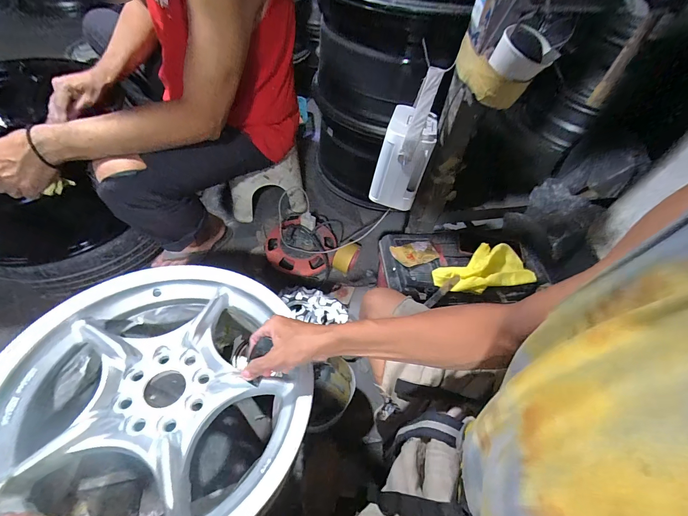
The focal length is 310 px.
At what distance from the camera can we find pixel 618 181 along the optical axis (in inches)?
40.08

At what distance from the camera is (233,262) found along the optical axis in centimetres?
91.1

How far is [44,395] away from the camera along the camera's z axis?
444mm

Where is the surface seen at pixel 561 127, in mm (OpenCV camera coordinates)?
(679, -409, 982)

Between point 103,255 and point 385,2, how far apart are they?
87.9 centimetres

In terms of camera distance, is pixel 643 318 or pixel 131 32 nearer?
pixel 643 318

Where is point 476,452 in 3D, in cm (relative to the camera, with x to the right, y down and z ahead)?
(13.5, 19.9, 32.1)

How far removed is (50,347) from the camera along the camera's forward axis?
0.455 m

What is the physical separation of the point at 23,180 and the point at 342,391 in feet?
2.281

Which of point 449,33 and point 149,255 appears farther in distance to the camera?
point 149,255

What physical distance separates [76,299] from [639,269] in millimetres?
677

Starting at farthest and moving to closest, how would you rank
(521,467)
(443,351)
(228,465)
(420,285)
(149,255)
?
(149,255)
(420,285)
(228,465)
(443,351)
(521,467)

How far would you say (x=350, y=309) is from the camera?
87.4cm

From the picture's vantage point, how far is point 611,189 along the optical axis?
1026 millimetres

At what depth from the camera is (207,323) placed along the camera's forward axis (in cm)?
52.9

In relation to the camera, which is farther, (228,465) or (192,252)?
(192,252)

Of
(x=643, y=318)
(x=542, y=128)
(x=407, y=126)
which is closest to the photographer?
(x=643, y=318)

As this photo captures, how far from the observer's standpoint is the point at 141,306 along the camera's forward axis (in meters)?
0.538

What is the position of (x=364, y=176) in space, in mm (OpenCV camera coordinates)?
(68, -266, 1032)

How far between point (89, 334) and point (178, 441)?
0.218 metres

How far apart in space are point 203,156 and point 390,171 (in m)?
0.385

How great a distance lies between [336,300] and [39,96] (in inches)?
37.26

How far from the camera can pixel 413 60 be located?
2.346 feet
